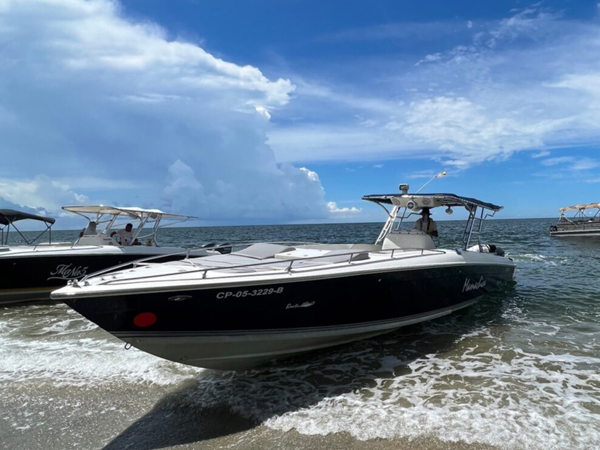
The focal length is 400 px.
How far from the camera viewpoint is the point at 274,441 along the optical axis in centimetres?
451

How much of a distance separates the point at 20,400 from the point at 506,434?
6219 millimetres

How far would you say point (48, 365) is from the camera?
266 inches

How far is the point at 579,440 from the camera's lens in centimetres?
445

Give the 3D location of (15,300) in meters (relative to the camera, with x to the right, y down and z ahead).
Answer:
(-8.62, 2.30, 12.23)

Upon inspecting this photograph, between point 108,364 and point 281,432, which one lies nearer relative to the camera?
point 281,432

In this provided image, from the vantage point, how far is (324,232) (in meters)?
61.4

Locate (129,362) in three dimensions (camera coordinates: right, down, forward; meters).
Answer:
(-2.88, 2.33, 6.82)

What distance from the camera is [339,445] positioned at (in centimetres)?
440

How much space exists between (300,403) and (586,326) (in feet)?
22.5

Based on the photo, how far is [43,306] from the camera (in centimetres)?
1187

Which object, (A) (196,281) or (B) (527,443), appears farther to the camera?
(A) (196,281)

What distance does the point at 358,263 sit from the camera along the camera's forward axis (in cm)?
713

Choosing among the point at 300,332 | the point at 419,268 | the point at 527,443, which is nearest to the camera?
the point at 527,443

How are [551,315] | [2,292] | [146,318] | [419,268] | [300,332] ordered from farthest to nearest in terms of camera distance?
1. [2,292]
2. [551,315]
3. [419,268]
4. [300,332]
5. [146,318]

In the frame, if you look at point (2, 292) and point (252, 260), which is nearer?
point (252, 260)

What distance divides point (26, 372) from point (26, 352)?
3.82ft

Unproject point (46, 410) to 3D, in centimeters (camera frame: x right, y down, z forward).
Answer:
(-328, 241, 524)

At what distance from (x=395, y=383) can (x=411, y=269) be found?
2215 mm

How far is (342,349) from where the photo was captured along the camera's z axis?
721cm

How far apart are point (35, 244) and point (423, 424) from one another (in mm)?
13623

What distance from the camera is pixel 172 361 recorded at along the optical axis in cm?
635

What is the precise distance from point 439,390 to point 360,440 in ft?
5.55
